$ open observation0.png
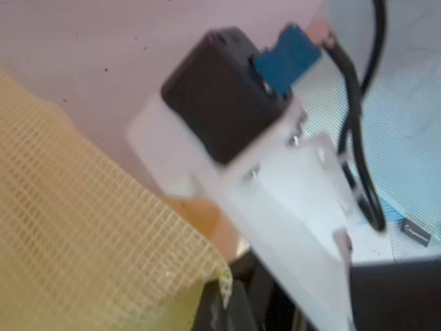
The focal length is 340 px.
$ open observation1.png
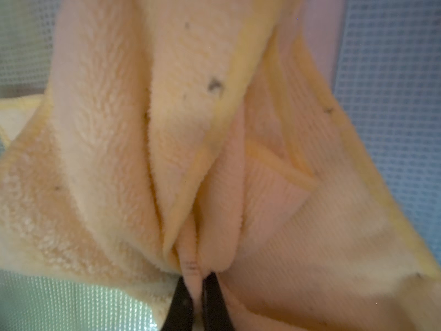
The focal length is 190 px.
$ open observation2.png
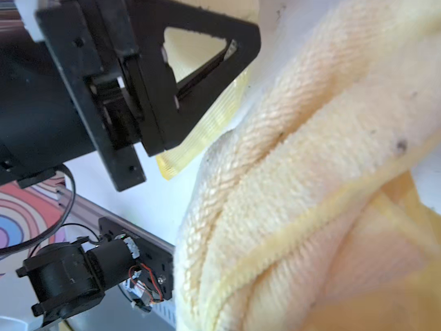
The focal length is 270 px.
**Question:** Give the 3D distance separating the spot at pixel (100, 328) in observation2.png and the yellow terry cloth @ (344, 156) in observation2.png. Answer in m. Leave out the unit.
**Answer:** 0.743

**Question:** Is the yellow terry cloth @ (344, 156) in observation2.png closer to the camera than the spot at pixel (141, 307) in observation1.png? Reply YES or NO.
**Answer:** YES

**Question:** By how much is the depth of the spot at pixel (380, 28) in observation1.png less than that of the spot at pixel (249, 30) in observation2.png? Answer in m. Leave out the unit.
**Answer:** 0.089

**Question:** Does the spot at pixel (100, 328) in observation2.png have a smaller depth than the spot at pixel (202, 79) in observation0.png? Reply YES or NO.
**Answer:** NO

